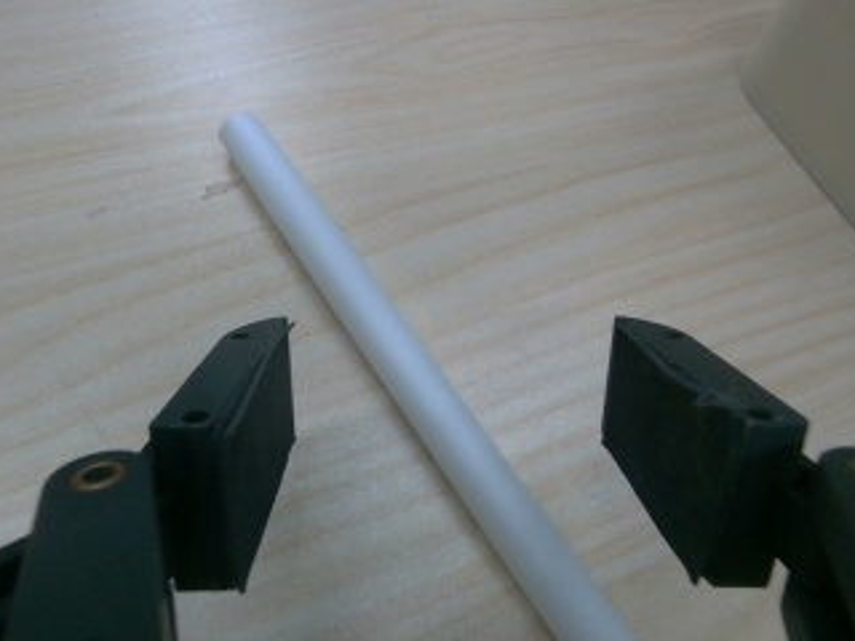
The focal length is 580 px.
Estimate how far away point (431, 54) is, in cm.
19.2
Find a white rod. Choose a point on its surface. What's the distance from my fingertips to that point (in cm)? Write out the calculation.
Where the fingertips would meet: pixel (461, 354), depth ≈ 11.2 cm
White rod: pixel (575, 607), depth ≈ 10.9 cm
Forward = object depth − fingertip depth = 10.9 − 11.2 = -0.3 cm
Right of the fingertips ≈ 2.1 cm
Down from the fingertips ≈ 4.8 cm
Distance = √(forward² + right² + down²) = √((-0.3)² + 2.1² + 4.8²) = 5.2 cm
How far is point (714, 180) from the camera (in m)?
0.17
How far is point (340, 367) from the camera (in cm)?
13.5
